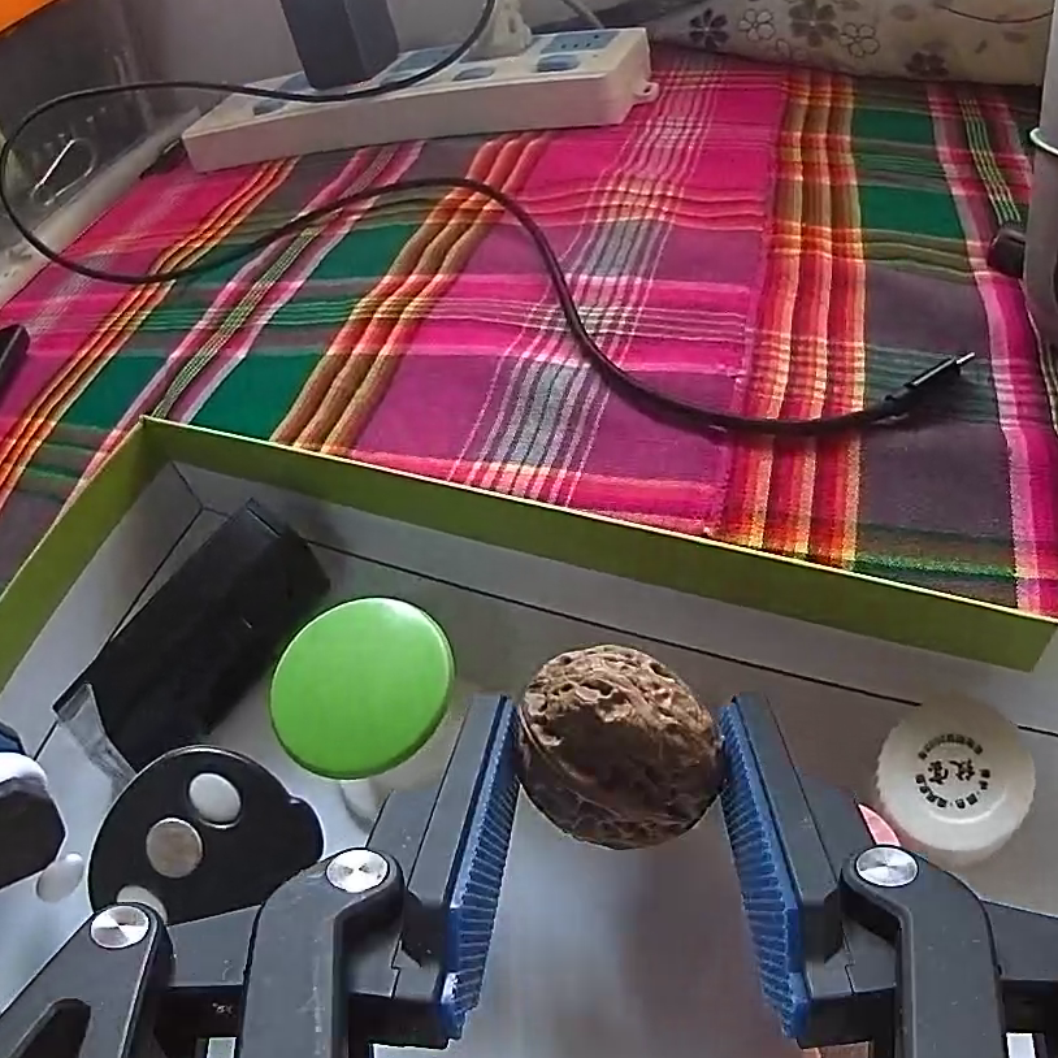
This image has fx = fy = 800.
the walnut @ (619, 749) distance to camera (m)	0.105
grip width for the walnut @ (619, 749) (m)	0.028
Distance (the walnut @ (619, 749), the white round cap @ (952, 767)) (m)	0.054
